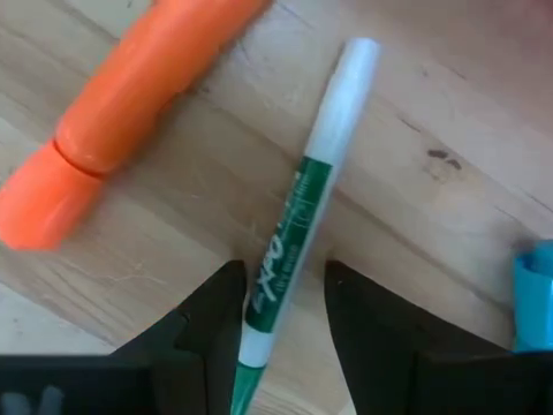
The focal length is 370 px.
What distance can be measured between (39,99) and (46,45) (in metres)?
0.013

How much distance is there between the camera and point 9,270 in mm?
100

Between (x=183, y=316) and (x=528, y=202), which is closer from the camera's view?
(x=183, y=316)

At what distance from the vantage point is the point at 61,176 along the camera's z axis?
3.21 inches

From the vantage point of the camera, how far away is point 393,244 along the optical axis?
10.7 cm

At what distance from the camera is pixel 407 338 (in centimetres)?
6.4

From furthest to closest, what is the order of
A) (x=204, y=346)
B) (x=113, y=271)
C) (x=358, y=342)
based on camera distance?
(x=113, y=271) → (x=358, y=342) → (x=204, y=346)

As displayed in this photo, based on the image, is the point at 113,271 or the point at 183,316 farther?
the point at 113,271

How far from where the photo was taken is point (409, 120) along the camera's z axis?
9.8cm

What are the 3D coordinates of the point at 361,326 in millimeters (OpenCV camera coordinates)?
(17, 25, 79)

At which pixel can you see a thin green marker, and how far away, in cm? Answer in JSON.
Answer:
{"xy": [297, 219], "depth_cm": 9.7}

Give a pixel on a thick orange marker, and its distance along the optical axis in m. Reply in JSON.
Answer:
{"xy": [118, 115], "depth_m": 0.079}

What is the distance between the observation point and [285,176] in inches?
3.91

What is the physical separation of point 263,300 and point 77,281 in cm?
5.4

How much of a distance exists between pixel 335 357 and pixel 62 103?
0.345 ft

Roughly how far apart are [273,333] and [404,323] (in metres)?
0.047

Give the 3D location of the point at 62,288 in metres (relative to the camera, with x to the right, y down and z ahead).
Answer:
(-0.062, 0.024, 0.103)

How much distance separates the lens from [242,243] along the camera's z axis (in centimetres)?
10.3

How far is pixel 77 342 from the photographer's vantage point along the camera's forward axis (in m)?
0.108
